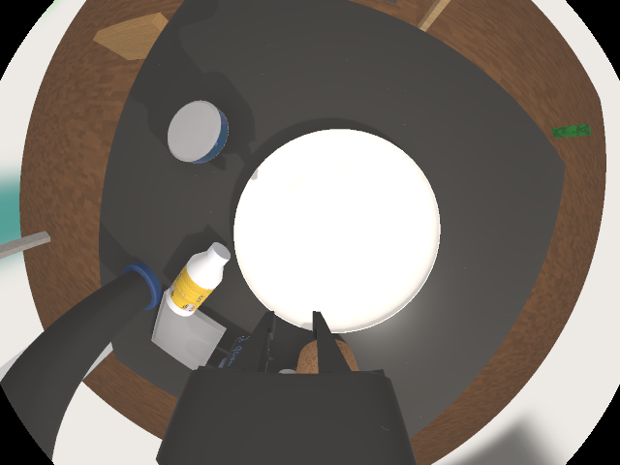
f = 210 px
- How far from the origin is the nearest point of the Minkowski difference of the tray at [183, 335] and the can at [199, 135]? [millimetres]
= 214
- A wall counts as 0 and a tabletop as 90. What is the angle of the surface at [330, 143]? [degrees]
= 60
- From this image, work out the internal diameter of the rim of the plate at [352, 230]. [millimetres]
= 271
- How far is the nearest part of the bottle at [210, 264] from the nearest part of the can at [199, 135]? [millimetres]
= 110
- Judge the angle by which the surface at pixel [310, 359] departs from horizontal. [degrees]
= 86
